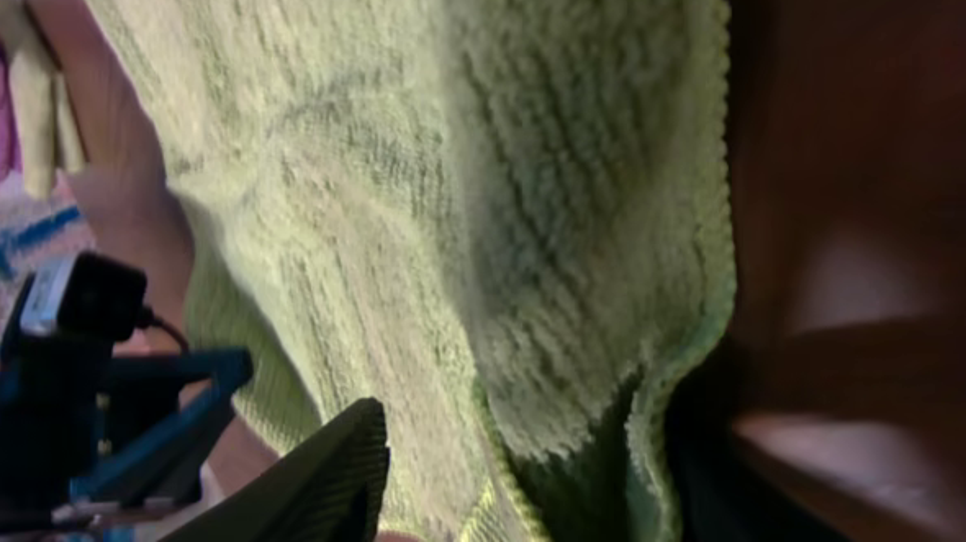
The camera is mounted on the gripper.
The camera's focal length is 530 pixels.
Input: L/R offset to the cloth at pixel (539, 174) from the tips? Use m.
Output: 0.003 right
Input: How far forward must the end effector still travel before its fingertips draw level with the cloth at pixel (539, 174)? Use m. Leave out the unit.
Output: 0.006
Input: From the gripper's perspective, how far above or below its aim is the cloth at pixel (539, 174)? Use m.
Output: 0.047 up
